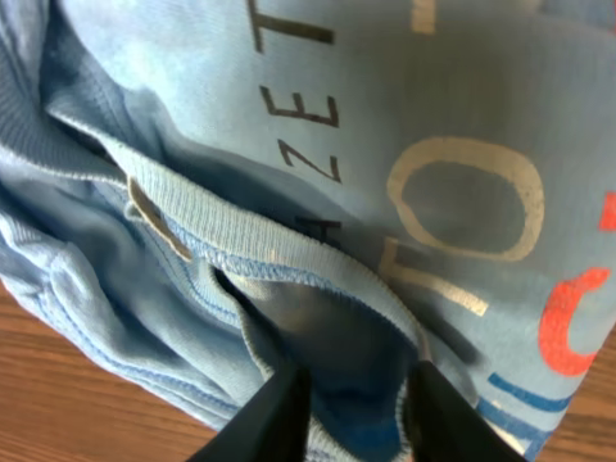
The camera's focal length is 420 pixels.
Input: What's the left-right and up-down distance between where the gripper is pointing and the blue garment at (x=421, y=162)? Report lengths in centimeters. Answer in a sentence.
Output: To point right at the blue garment, I need to shift 1.4 centimetres right and 4.7 centimetres up.
Input: In the direction the gripper is pointing, how far off is the blue garment? Report lengths in centimeters. Answer in a sentence.
Output: Along the tool axis, the blue garment sits beyond the tool tip by 1.4 centimetres.
